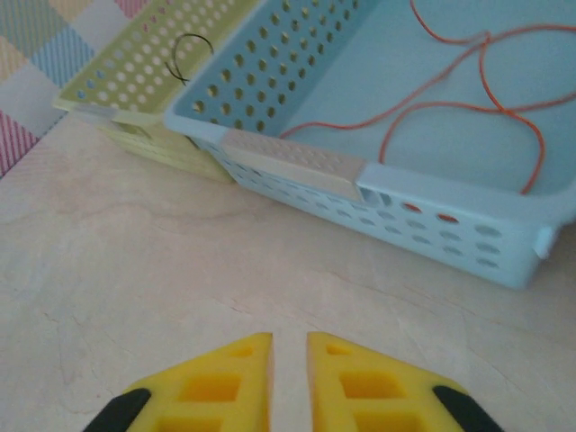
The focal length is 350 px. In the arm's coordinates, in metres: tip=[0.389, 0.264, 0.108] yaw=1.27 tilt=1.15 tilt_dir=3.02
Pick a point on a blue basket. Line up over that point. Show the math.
Blue basket: pixel (337, 62)
Where the gripper would land: (369, 408)
Offset right in the image: about 0.016 m (measured in the arm's xy plane; from this camera angle, the point appears left of the landing spot)
Offset up in the image: about 0.266 m
Image right, in the arm's axes = (cos(yaw), sin(yaw)) = (cos(1.27), sin(1.27)) = (0.296, 0.955)
Image up, in the arm's axes = (-sin(yaw), cos(yaw)) = (-0.955, 0.296)
Move = offset right * image right + offset up * image up = 0.016 * (0.296, 0.955) + 0.266 * (-0.955, 0.296) = (-0.249, 0.094) m
Goal = tip + move = (0.389, 0.264) + (-0.249, 0.094) = (0.140, 0.358) m
Distance to move = sqrt((-0.249)^2 + 0.094^2) = 0.266 m
Lined up to begin with (within 0.02 m)? 0.266 >= 0.02, so no
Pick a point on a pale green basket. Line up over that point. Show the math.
Pale green basket: pixel (127, 87)
Where the gripper would land: (369, 408)
Offset right in the image: about -0.207 m
Offset up in the image: about 0.323 m
Image right, in the arm's axes = (cos(yaw), sin(yaw)) = (cos(1.27), sin(1.27)) = (0.296, 0.955)
Image up, in the arm's axes = (-sin(yaw), cos(yaw)) = (-0.955, 0.296)
Move = offset right * image right + offset up * image up = -0.207 * (0.296, 0.955) + 0.323 * (-0.955, 0.296) = (-0.370, -0.102) m
Goal = tip + move = (0.389, 0.264) + (-0.370, -0.102) = (0.019, 0.162) m
Distance to move = sqrt((-0.370)^2 + (-0.102)^2) = 0.384 m
Lined up to begin with (within 0.02 m)? 0.384 >= 0.02, so no
